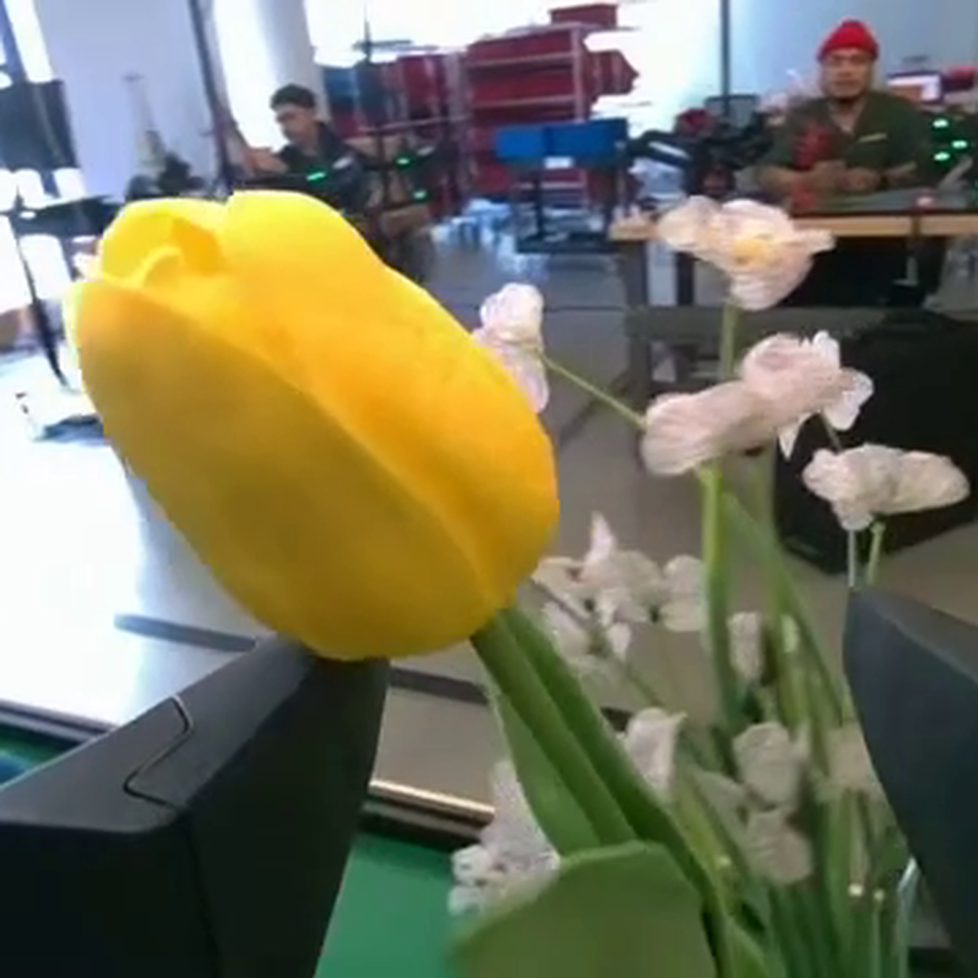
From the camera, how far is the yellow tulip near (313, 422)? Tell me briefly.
About 0.074 metres from the camera.
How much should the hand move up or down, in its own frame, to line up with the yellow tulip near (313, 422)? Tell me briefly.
Estimate: 0.034 metres up.
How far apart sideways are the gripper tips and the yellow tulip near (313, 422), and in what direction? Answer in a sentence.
My estimate is 0.031 metres left.
